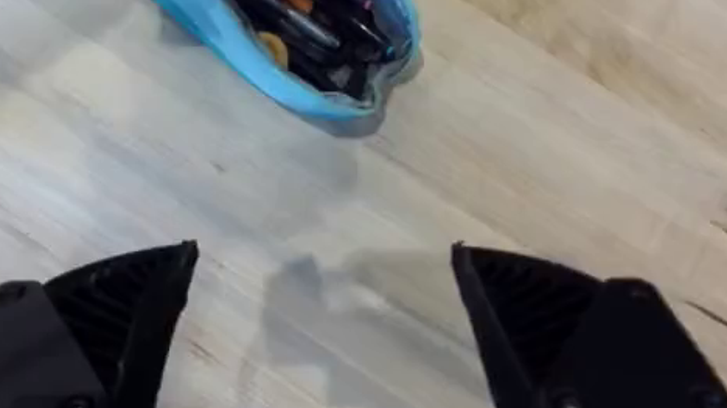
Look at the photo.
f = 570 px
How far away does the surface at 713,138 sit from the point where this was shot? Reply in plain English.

It's about 45.0 cm away.

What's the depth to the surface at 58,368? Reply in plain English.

Maybe 11.1 cm.

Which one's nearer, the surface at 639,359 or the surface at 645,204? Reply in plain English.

That's the surface at 639,359.

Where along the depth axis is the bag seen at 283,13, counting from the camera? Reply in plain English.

Approximately 40.5 cm.

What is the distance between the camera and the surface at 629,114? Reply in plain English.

Maybe 44.9 cm.

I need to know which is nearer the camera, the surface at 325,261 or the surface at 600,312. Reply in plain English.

The closer one is the surface at 600,312.

